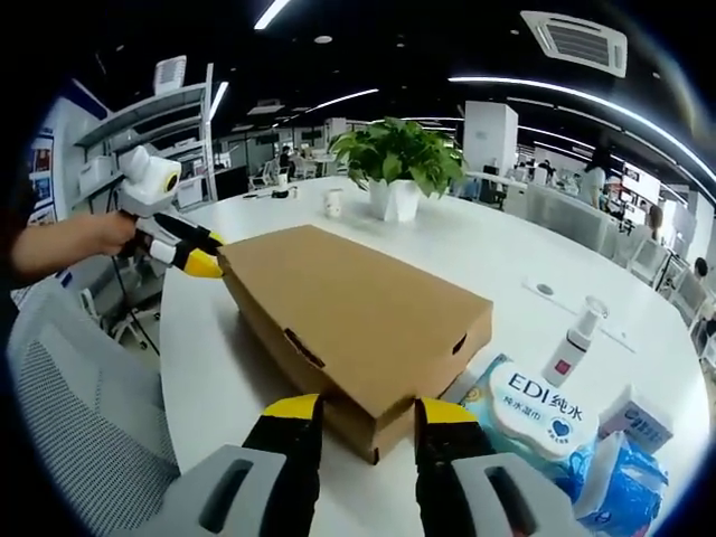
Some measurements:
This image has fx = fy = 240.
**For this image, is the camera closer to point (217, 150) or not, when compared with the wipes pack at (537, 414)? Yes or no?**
no

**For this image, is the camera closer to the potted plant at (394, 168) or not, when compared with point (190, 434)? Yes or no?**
no

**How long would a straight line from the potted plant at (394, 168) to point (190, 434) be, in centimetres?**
58.7 centimetres

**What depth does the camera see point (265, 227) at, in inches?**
25.4 inches

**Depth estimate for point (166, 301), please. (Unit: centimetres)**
33.3 centimetres

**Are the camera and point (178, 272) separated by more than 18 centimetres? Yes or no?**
yes

